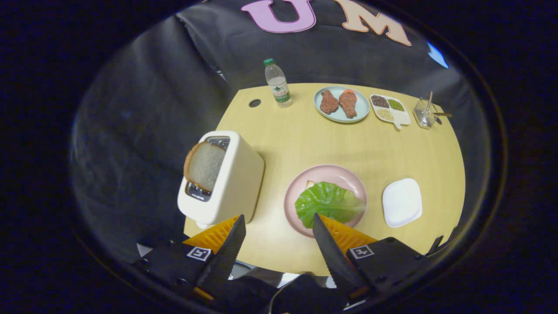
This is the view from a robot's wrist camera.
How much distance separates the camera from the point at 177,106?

506 mm.

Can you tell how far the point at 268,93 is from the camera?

590 mm.

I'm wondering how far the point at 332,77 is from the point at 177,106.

798 mm.

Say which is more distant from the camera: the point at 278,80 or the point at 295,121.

The point at 295,121.

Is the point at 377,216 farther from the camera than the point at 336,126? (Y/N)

N.

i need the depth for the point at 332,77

581 mm.

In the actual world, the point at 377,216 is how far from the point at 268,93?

681 mm.

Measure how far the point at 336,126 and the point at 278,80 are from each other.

259 mm.

